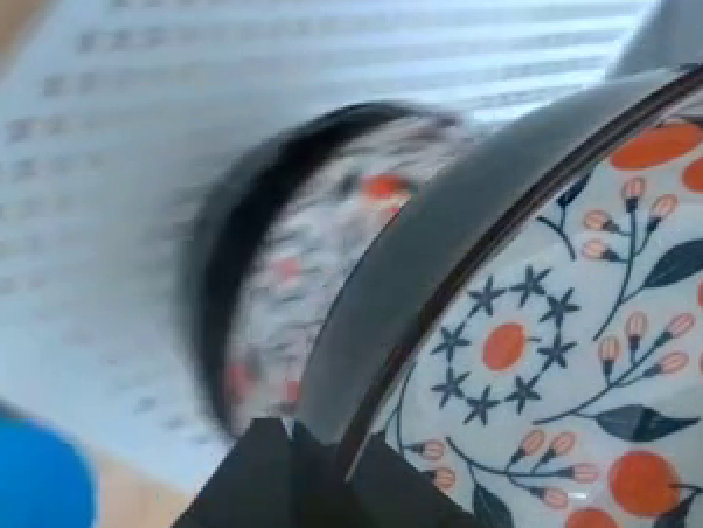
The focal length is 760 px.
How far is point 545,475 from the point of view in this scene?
6.14 inches

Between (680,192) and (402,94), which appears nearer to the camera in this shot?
(680,192)

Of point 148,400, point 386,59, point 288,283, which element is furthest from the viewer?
point 386,59

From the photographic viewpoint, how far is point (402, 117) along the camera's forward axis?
212mm

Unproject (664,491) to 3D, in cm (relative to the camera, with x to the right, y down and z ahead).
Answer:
(6.3, 4.6, 16.2)

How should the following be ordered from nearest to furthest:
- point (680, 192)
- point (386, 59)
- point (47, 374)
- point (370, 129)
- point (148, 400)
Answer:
point (680, 192), point (370, 129), point (47, 374), point (148, 400), point (386, 59)

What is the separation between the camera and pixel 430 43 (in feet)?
1.013

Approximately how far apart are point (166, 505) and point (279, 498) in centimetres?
42.2

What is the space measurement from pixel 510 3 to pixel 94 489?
12.22 inches

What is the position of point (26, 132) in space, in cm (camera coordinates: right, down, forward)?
(-9.4, -3.9, 21.0)

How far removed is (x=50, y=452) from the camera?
37.9 centimetres

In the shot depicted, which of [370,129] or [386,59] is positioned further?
[386,59]

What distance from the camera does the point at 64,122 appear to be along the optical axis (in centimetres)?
21.7

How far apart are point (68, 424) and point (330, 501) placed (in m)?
0.193

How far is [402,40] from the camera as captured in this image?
0.299 meters

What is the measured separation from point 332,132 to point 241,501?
0.468 ft

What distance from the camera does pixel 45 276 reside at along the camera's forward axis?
22.6cm

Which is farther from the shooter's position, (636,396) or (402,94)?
(402,94)

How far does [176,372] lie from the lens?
0.271 m

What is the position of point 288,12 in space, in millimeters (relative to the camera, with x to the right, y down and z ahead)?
(-22, -84, 260)

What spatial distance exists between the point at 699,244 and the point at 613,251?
0.056 feet

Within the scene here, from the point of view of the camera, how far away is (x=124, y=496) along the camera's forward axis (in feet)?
1.439

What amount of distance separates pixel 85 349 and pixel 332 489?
18.3 centimetres
